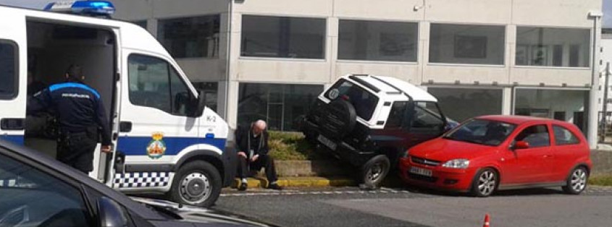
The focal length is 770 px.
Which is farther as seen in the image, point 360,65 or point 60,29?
point 360,65

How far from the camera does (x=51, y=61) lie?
33.2ft

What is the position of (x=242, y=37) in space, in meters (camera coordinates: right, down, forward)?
(-2.49, -2.98, 30.01)

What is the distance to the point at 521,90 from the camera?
109 ft

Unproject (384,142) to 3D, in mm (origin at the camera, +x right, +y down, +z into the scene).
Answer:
(1447, 538, 14102)

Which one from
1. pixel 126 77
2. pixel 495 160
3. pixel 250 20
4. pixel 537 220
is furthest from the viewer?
pixel 250 20

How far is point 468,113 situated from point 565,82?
4439mm

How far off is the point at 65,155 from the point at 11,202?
525 centimetres

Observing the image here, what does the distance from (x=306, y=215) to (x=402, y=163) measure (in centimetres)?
406

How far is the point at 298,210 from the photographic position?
10.8 m

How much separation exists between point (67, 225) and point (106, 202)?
210 millimetres

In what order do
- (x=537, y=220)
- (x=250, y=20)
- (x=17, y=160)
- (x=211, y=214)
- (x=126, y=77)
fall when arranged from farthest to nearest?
(x=250, y=20) > (x=537, y=220) > (x=126, y=77) > (x=211, y=214) > (x=17, y=160)

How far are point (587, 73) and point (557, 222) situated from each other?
24.6m

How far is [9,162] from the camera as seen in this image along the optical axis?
9.73 feet

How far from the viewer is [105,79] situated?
9431 millimetres

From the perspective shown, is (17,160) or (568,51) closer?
(17,160)

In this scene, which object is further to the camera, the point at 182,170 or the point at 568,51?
the point at 568,51

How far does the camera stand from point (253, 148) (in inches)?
516

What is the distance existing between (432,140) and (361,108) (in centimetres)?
145

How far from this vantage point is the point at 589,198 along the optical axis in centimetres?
1402

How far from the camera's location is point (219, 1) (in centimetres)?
3002

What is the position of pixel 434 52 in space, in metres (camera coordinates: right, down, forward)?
(5.34, -2.53, 31.85)

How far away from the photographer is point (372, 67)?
30.8m
